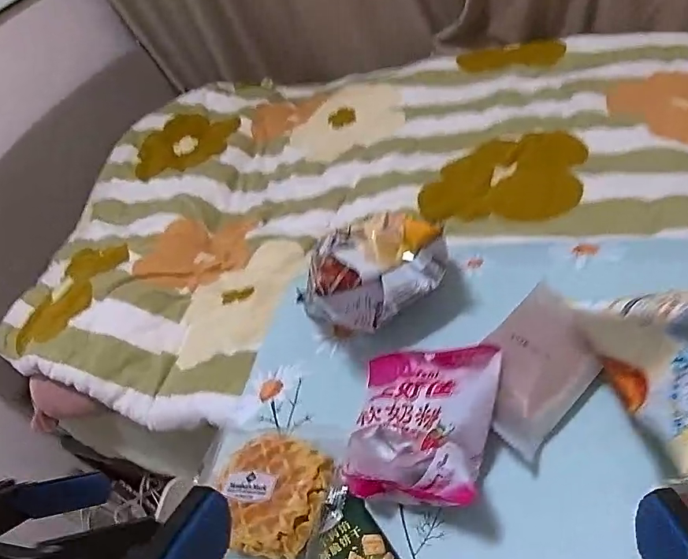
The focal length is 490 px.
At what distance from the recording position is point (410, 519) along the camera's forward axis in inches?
9.72

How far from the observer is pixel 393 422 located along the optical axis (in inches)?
9.92

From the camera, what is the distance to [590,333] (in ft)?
0.757

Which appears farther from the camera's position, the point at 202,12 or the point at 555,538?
the point at 202,12

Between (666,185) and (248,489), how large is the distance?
2.223 feet

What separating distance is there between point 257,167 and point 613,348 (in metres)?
1.012

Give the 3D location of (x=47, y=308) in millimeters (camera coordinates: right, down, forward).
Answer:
(-615, 33, 861)

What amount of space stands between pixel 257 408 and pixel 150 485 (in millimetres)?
897

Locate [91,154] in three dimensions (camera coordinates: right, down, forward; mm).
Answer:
(-740, -382, 1241)

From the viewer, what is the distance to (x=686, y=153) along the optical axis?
2.041ft

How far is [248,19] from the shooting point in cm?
143.6

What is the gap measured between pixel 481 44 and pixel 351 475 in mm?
1312

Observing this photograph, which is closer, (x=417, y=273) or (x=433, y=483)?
(x=433, y=483)

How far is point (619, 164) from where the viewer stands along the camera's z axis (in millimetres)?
660

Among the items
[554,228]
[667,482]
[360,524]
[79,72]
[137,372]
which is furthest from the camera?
[79,72]

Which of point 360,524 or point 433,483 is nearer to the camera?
point 433,483

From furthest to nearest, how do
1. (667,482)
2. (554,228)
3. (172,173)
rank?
1. (172,173)
2. (554,228)
3. (667,482)

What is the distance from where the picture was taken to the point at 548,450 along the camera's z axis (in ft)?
0.791

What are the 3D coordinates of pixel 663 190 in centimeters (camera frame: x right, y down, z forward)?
(45.4, -14.9, 58.9)

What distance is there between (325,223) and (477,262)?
0.491 meters

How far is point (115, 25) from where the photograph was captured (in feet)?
4.546

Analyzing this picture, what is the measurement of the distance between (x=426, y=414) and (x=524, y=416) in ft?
0.173

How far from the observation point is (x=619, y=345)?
220 mm
